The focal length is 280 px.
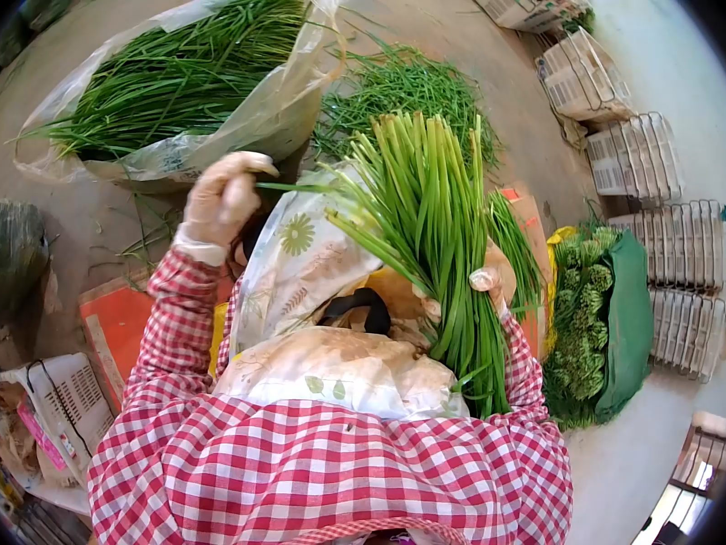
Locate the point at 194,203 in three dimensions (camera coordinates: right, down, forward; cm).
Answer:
(-18.0, -7.5, 25.2)

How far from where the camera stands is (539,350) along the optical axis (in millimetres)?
1101

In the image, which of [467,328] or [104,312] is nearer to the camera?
[467,328]

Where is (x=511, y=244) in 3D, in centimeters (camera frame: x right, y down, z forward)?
(36.4, -6.9, 61.1)

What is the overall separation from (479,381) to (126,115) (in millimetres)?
657

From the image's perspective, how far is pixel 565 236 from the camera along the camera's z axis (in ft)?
3.76

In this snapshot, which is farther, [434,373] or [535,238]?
[535,238]

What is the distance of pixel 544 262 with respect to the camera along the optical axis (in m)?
0.69

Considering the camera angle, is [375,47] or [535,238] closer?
[535,238]

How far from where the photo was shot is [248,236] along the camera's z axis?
2.101 feet

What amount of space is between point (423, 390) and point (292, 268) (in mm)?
280

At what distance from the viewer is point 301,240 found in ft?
1.43

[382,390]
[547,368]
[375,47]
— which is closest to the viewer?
[382,390]

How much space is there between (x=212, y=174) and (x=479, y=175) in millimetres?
280

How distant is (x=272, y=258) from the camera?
1.299 feet

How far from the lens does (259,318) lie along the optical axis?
1.236ft

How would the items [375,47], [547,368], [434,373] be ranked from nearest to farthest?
[434,373]
[375,47]
[547,368]

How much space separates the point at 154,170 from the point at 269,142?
21.9 centimetres

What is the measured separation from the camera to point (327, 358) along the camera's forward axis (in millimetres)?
236

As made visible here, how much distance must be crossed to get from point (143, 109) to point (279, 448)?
0.53 metres

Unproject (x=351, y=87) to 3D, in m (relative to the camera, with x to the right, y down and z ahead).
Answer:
(-0.030, -0.602, 0.763)

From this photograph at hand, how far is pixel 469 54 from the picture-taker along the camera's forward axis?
933 mm

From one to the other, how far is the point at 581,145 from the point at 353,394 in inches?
75.82
